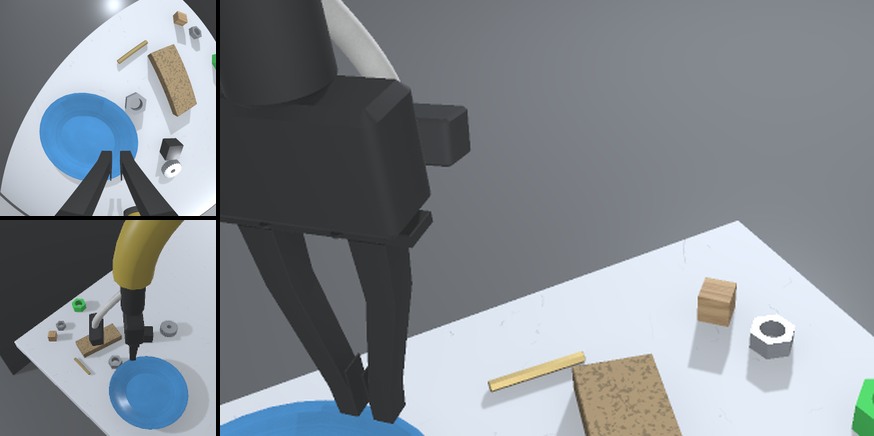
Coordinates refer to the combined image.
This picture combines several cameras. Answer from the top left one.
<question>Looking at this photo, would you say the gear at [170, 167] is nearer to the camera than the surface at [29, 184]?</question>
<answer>Yes</answer>
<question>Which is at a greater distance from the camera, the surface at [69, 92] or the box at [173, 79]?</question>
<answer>The surface at [69, 92]</answer>
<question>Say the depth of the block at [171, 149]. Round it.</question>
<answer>Approx. 17 centimeters</answer>
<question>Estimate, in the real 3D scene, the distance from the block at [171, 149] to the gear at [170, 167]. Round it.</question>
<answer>Approx. 7 centimeters</answer>
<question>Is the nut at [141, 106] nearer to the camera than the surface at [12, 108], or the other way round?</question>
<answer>The nut at [141, 106]</answer>
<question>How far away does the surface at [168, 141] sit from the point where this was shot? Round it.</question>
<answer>Approx. 19 centimeters</answer>
